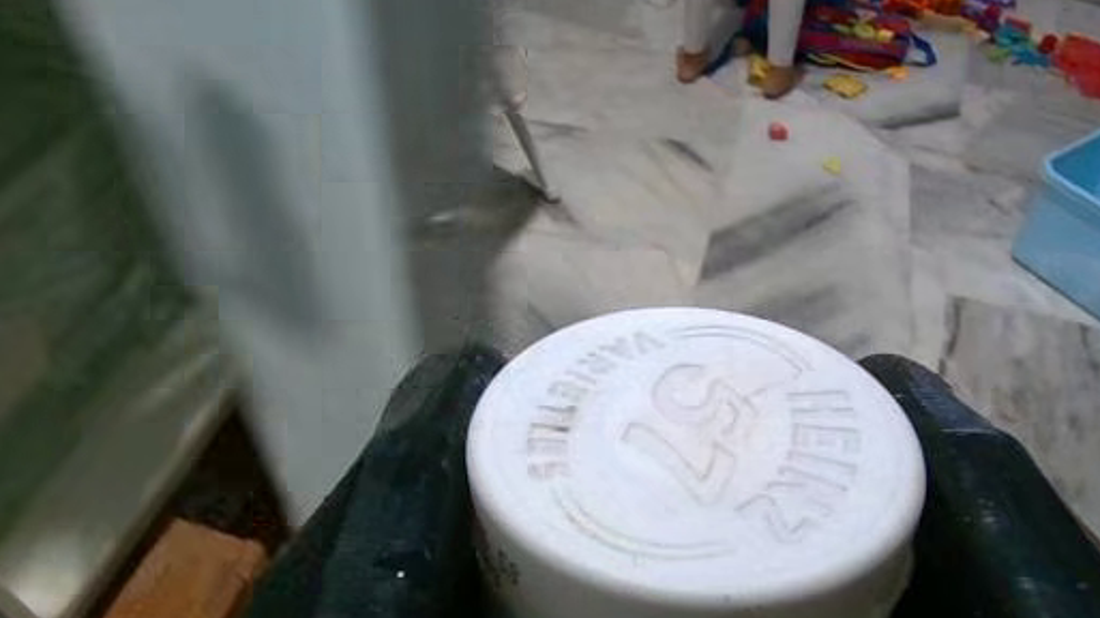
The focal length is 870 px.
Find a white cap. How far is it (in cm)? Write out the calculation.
Position in the image: (697, 483)
Edges: (478, 541), (915, 518)
Apparent span = sqrt((915 - 478)**2 + (541 - 518)**2) = 438 px
True span ~ 3.2 cm
Depth = focal length * true span / apparent span = 870 * 3.2 / 438 = 6.4 cm
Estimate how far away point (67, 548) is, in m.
0.677
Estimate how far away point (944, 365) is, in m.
1.165
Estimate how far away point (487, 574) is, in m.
0.067
